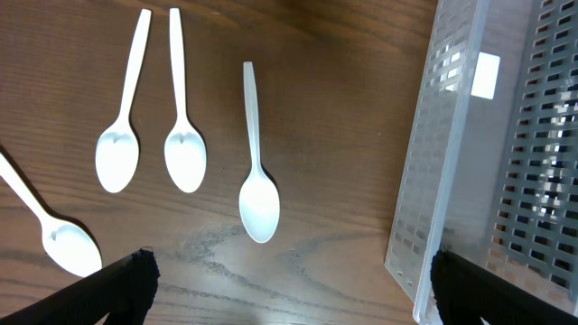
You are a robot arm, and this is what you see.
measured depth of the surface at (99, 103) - 26.5 cm.
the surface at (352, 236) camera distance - 29.6 cm.
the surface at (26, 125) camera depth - 26.0 cm.
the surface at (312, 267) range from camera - 29.3 cm.
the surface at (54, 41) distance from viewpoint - 25.9 cm.
